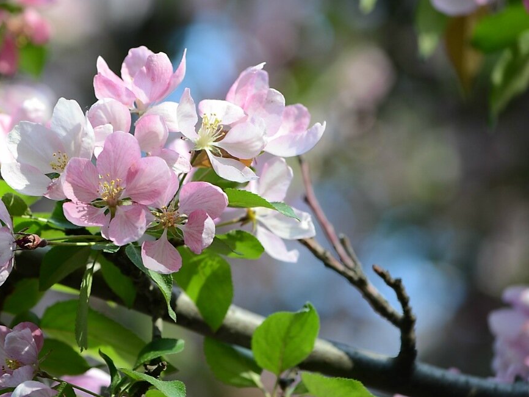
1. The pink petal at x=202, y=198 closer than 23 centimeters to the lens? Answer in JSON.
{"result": false}
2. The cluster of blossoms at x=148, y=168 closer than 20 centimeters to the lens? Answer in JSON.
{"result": false}
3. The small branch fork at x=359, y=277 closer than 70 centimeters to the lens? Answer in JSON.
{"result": true}
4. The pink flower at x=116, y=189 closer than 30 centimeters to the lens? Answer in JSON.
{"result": false}
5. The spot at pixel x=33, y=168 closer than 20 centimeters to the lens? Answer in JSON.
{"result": false}
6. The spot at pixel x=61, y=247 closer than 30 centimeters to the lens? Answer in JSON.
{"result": false}
